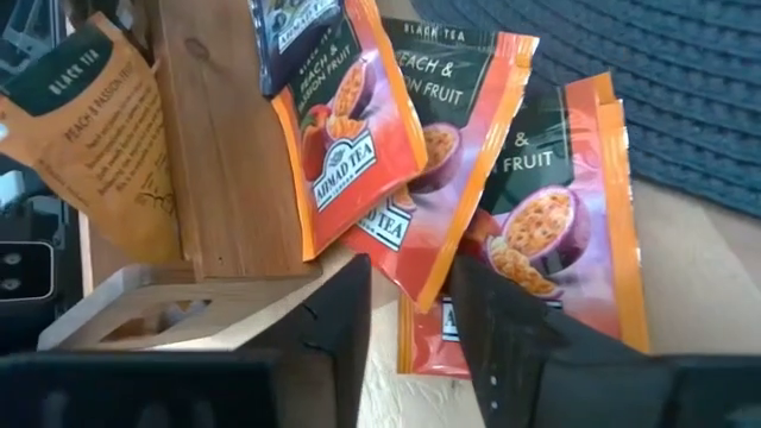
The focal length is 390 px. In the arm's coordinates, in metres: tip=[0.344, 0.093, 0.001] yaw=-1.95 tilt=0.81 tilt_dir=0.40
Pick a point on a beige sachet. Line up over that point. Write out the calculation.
Beige sachet: at (80, 102)
Where the gripper would land: (416, 278)
Gap right in the image ~ -0.060 m
Gap up in the image ~ 0.044 m
Image right, in the arm's axes = (cos(yaw), sin(yaw)) = (cos(-1.95), sin(-1.95)) = (-0.370, -0.929)
Image up, in the arm's axes = (-sin(yaw), cos(yaw)) = (0.929, -0.370)
Move = gap right * image right + gap up * image up = -0.060 * (-0.370, -0.929) + 0.044 * (0.929, -0.370) = (0.063, 0.039) m
Goal = tip + move = (0.344, 0.093) + (0.063, 0.039) = (0.407, 0.132) m
Distance to move = sqrt(0.063**2 + 0.039**2) = 0.074 m
Lined up before moving (within 0.02 m)? 0.074 >= 0.02, so no
